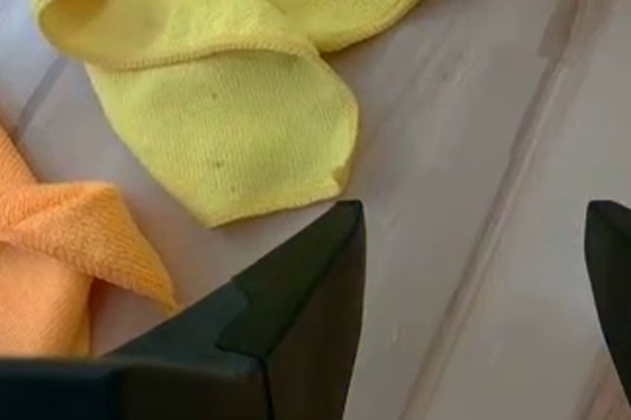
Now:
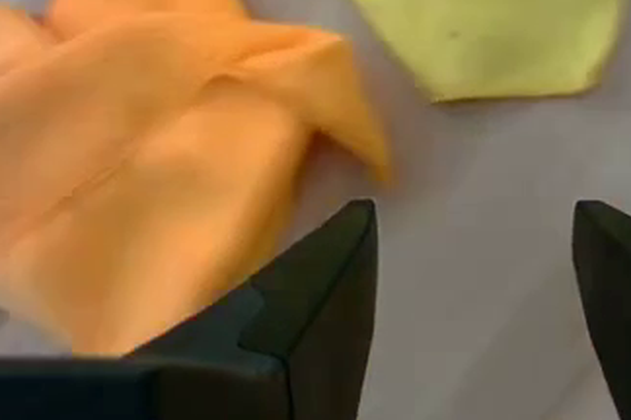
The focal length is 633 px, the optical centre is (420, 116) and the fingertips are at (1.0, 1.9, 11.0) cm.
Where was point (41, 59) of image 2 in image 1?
out of view
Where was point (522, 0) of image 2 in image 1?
[274, 123]
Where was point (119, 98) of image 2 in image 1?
out of view
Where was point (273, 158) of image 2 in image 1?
[57, 313]
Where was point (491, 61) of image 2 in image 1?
[255, 181]
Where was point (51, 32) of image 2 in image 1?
out of view
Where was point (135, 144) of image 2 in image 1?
out of view
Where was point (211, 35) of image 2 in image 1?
out of view
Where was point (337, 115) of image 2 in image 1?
[113, 259]
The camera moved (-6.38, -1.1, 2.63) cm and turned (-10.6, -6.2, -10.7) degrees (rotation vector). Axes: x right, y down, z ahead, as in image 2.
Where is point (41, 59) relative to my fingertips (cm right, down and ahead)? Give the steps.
Match in image 1: out of view, so can't triangulate
Estimated depth ≈ 24.0 cm
Right of the camera = (x - centre x) * depth / focal length = (41 - 420) * 24.0 / 633 = -14.4 cm
Down from the camera = (y - centre y) * depth / focal length = (59 - 116) * 24.0 / 633 = -2.2 cm
Offset = (right, down, depth) - fingertips = (-14.4, -2.2, 24.0) - (1.0, 1.9, 11.0) = (-15.4, -4.1, 13.0) cm
Would closing now pinch that exact spot? no
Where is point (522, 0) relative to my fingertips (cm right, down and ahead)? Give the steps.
Match in image 1: (274, 123)
Lens distortion: small
With the camera's turn undone = (274, 123) rotated by (10.6, 6.2, 10.7) degrees = (355, -15)
Shift in x = 355 - 522 = -167 px
Pixels from centre = 355 - 420 = -65 px
Depth = (focal length * move right - pixels from centre * move ahead) / shift = (633 * (-6.38) - (-65) * 2.63) / (-167) = (-4038.54 - (-170.95)) / (-167) = -3867.59 / (-167) = 23.2 cm
Right of the camera = (x - centre x) * depth / focal length = (522 - 420) * 23.2 / 633 = 3.7 cm
Down from the camera = (y - centre y) * depth / focal length = (0 - 116) * 23.2 / 633 = -4.3 cm
Offset = (right, down, depth) - fingertips = (3.7, -4.3, 23.2) - (1.0, 1.9, 11.0) = (2.7, -6.2, 12.2) cm
Would closing now pinch that exact spot? no
